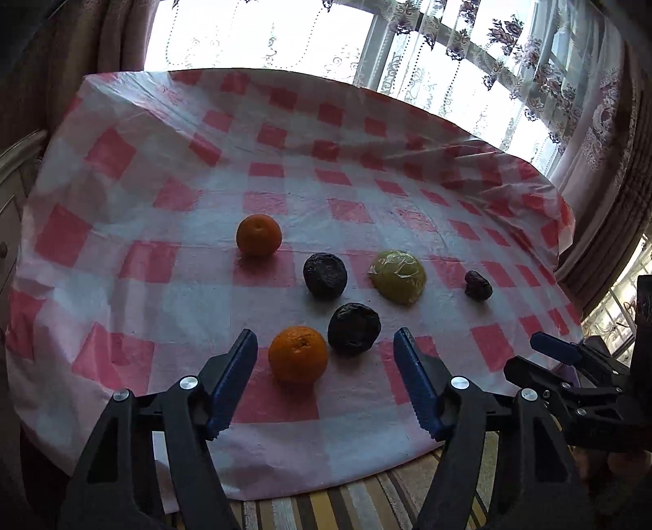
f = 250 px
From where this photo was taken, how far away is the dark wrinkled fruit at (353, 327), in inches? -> 6.8 in.
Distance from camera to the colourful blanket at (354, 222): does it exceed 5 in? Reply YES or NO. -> There isn't a colourful blanket in this view.
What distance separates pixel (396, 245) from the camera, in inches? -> 11.9 in.
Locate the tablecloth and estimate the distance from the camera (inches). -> (163, 204), 9.7 in
